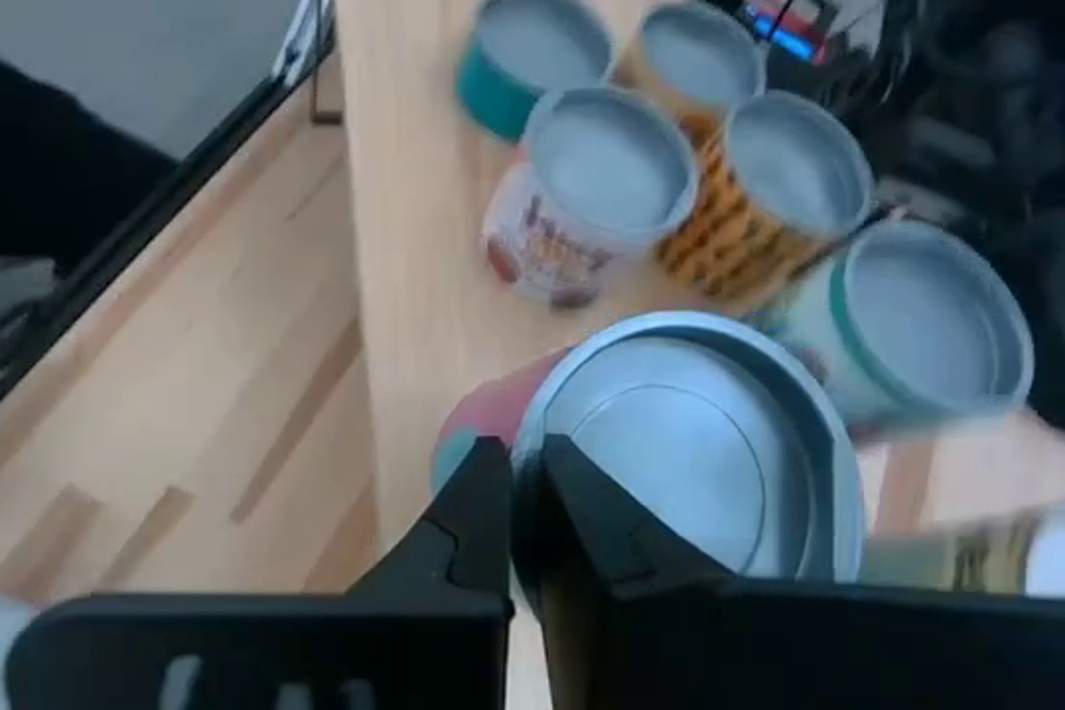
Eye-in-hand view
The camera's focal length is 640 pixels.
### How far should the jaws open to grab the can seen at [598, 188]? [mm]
57 mm

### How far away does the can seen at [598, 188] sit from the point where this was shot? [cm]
22.1 cm

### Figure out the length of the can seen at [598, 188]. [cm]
8.0 cm

